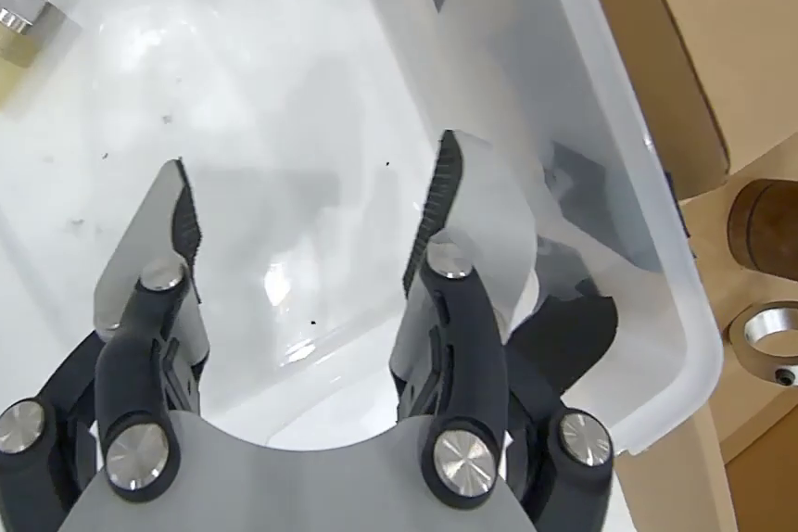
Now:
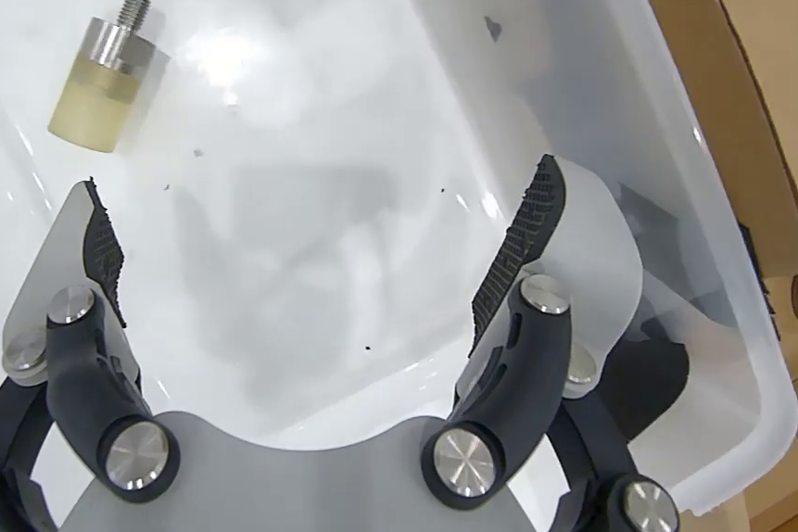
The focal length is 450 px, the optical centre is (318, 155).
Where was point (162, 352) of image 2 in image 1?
hidden
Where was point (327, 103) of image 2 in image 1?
[275, 74]
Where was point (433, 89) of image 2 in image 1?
[380, 63]
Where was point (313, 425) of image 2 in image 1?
[259, 403]
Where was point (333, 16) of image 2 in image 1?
out of view
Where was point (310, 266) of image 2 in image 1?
[256, 239]
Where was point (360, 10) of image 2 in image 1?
out of view
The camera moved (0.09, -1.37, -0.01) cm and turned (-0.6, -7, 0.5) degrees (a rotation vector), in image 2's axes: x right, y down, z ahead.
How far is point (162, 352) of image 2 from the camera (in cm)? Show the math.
Same point in image 1: hidden, so can't triangulate
Depth by eye ≈ 19.5 cm
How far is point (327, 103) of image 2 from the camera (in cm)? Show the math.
Same point in image 1: (275, 74)
Lens distortion: small
Corrected for the turn = (275, 74) rotated by (0.6, 7, -0.5) degrees = (329, 70)
Parallax in y = 70 - 103 = -33 px
Pixels from centre = 70 - 155 = -85 px
Depth = (focal length × move down - pixels from centre × move ahead) / parallax = (450 × (-1.37) - (-85) × (-0.01)) / (-33) = (-616.5 - 0.85) / (-33) = -617.35 / (-33) = 18.7 cm
